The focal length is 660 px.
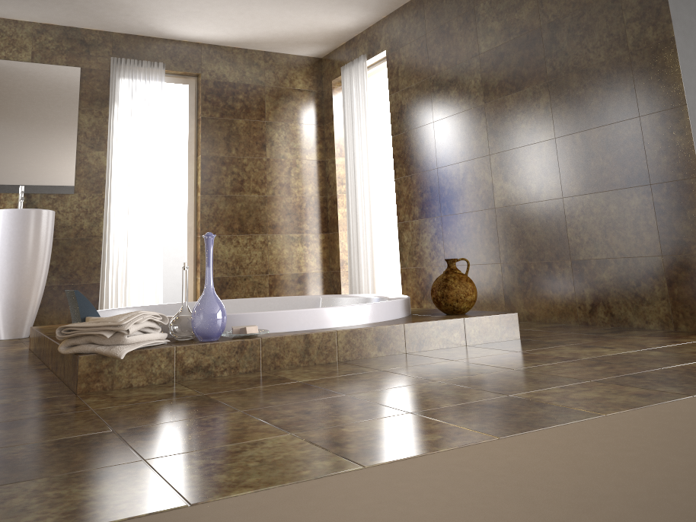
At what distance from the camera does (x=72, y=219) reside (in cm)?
535

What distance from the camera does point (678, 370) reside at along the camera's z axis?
2262 mm

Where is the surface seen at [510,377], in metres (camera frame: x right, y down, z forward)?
(0.53, 0.36, 2.29)

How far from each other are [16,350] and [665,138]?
3.78 meters

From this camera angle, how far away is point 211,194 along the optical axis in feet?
19.4

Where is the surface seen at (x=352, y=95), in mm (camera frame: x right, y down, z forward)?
(47, -1499, 5894)

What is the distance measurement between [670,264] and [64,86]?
4.64 metres

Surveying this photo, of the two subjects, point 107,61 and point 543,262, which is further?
point 107,61

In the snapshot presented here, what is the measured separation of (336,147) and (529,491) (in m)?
5.35

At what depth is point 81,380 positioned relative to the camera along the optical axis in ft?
7.80

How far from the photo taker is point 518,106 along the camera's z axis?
414cm

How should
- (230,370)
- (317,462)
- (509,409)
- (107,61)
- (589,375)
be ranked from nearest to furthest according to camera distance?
(317,462) < (509,409) < (589,375) < (230,370) < (107,61)

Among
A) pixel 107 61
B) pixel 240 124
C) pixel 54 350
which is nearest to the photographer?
pixel 54 350

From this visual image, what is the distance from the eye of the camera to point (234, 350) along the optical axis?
2647 mm

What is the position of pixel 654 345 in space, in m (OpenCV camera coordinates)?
(1.26, 0.33, 2.87)

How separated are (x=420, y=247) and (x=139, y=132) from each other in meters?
2.60

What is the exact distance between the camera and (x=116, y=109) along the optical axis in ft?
18.0

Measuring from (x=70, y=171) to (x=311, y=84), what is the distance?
2427mm

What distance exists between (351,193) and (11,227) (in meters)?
2.74

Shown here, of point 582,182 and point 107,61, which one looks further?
point 107,61

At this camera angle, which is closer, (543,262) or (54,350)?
(54,350)

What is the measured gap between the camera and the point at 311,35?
5813mm

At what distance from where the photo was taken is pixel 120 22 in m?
5.28
